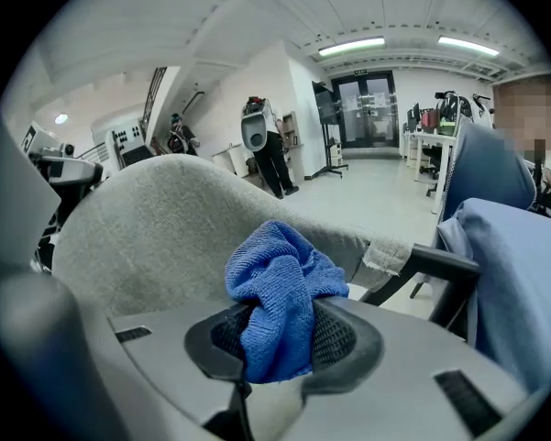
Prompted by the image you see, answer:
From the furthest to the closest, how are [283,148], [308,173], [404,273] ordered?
[308,173] > [283,148] > [404,273]

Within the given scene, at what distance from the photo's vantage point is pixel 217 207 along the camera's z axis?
0.163 m

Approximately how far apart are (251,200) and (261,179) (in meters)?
3.070

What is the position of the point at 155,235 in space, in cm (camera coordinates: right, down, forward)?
(-14.6, 1.7, 14.1)

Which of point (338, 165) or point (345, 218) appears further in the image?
point (338, 165)

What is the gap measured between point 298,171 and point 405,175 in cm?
202.8

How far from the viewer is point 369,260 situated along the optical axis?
5.99 inches

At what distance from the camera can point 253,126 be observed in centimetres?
148.6

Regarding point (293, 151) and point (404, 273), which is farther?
point (293, 151)

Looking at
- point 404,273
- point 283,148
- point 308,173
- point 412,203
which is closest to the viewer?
point 404,273

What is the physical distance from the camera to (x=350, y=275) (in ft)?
0.604

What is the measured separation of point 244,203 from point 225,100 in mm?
4104

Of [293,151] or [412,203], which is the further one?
[293,151]

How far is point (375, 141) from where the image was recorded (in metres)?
3.282

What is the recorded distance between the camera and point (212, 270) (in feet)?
0.585

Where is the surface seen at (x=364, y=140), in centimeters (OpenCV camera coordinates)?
(271.3, -250.2, 348.9)

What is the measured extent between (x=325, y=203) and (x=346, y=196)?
0.333 metres

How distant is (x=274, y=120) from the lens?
5.144 ft

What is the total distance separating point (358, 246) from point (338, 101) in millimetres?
5240

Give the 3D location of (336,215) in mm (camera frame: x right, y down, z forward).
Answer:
(632, -50, 1375)

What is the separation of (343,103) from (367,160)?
6.727 ft

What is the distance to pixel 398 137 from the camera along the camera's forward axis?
2789 mm

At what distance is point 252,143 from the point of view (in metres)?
1.554
